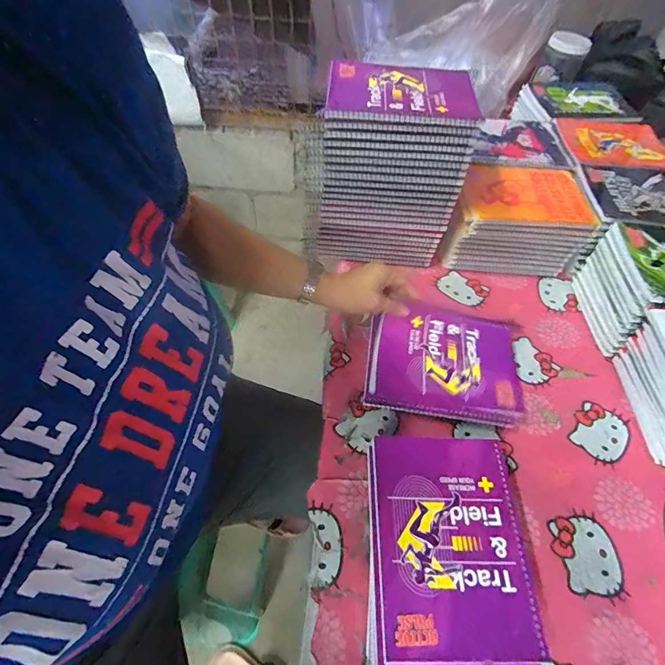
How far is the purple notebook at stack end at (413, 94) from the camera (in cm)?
51.8
